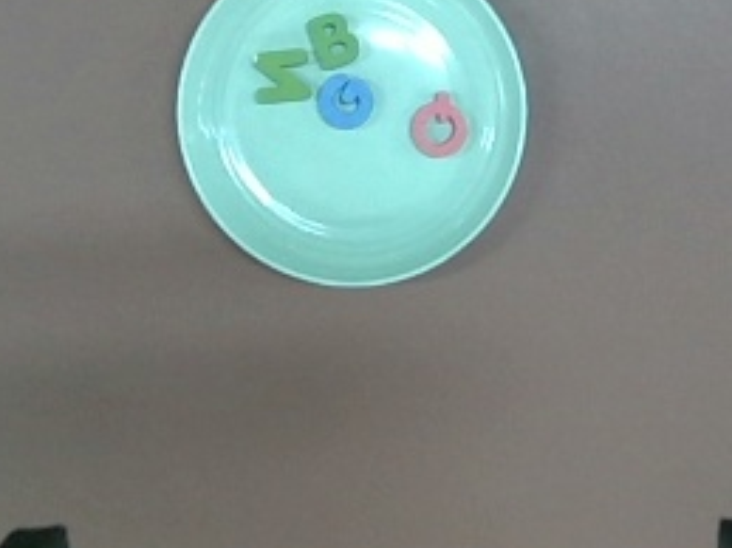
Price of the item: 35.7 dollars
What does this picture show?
It shows a pale green plate with a few colourful letter shapes on it, seen from above on a plain surface.
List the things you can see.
A plate, four letter pieces, dark gripper tips
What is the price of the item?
35.7 dollars
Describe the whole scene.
A shiny mint green plate sits on a plain brownish-grey surface, holding four small letter-shaped pieces. Two of the pieces are green, one is blue and one is pink. Dark tips, probably parts of the gripper, show at the bottom corners.
What is the distance between the camera and the point at 487,134? (in inches) Round it. Digits only.
25
